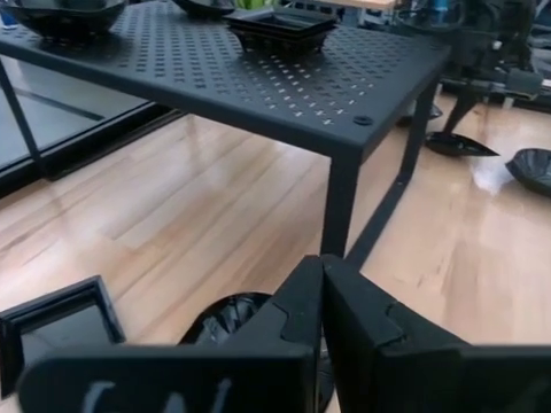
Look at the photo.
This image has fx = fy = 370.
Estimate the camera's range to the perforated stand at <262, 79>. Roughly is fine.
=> Looks like 23 centimeters.
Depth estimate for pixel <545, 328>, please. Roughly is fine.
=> It's 25 centimeters away.
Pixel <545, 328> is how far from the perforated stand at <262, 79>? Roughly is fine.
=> Best guess: 26 centimeters.
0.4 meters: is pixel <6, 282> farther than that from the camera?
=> no
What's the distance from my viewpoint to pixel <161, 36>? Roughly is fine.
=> Roughly 31 centimeters from the viewpoint.
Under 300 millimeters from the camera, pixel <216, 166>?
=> no
